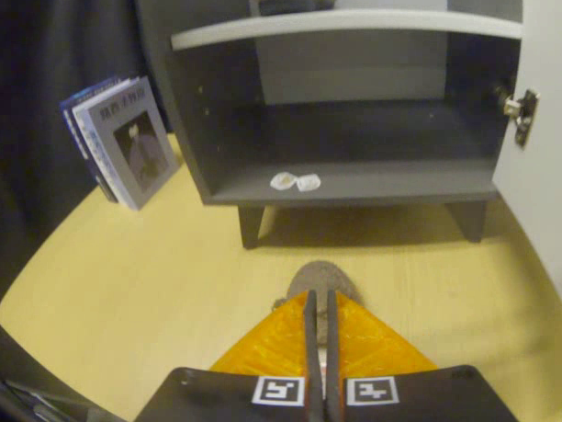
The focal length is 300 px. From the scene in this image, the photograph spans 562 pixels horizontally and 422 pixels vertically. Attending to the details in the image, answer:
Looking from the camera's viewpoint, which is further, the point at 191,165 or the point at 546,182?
the point at 191,165

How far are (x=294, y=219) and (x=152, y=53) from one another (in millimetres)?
327

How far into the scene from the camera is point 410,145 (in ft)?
1.182

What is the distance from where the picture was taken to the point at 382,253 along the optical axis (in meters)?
0.379

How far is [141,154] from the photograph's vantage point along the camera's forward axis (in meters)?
0.543

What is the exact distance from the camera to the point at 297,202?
314 mm

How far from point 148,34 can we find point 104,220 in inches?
18.13

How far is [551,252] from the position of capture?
0.171m

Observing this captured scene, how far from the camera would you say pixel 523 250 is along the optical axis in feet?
1.043

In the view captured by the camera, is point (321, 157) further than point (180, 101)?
Yes

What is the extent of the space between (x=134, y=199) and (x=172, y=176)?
0.121 m

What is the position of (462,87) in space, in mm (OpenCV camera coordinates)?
(280, -217, 370)

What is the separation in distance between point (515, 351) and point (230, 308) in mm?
346

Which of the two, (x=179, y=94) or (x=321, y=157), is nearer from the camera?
(x=179, y=94)

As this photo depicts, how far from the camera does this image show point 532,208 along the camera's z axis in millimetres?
198

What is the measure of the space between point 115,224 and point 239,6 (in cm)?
49.0

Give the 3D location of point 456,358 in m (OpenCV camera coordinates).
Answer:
(0.177, 0.190, 0.247)

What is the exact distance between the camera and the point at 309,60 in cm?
48.1

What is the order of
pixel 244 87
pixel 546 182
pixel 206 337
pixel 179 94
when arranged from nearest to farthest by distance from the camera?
pixel 546 182
pixel 179 94
pixel 206 337
pixel 244 87

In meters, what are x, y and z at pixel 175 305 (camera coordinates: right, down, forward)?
(-0.144, 0.147, 0.372)

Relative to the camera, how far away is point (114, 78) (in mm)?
494

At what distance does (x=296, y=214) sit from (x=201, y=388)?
40.2 centimetres

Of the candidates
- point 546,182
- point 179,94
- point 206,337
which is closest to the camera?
point 546,182
